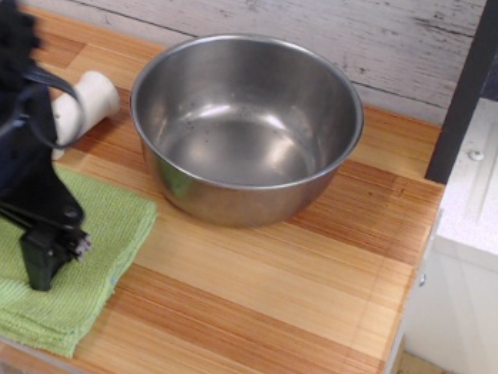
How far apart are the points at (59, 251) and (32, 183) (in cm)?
3.6
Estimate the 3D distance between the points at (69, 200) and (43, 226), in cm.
1.8
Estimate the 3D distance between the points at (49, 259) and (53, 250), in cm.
0.4
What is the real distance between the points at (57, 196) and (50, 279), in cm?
4.9
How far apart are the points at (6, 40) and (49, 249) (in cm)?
10.3
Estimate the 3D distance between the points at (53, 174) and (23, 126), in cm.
2.9
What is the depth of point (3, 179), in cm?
38.1
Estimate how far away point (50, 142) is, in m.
0.403
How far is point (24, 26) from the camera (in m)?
0.343
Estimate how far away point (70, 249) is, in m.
0.391
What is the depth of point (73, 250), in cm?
39.0
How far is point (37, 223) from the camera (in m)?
0.391
